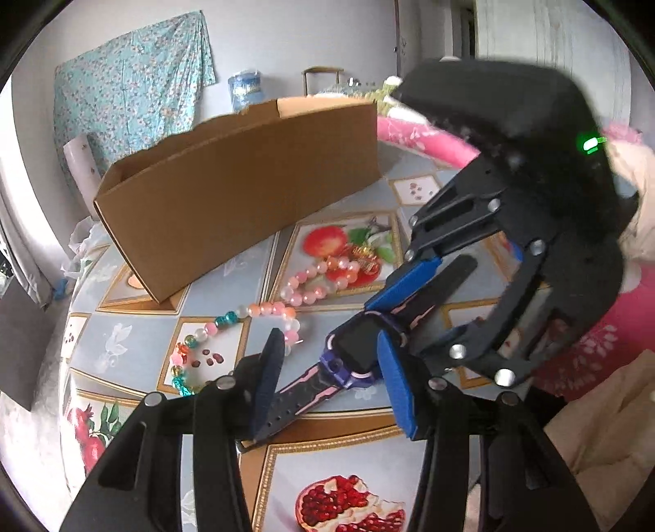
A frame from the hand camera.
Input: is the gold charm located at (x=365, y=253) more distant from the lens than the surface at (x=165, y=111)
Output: No
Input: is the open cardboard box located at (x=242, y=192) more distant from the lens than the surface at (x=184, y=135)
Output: No
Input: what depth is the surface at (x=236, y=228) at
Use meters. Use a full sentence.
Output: The distance from the camera to the surface at (x=236, y=228) is 0.217 meters.
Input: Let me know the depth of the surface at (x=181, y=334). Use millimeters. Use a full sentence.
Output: The range from the camera to the surface at (x=181, y=334) is 174 millimeters.
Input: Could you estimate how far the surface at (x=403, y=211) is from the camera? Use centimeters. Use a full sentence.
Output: The camera is separated from the surface at (x=403, y=211) by 26.7 centimeters.
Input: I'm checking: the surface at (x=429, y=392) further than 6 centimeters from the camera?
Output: Yes
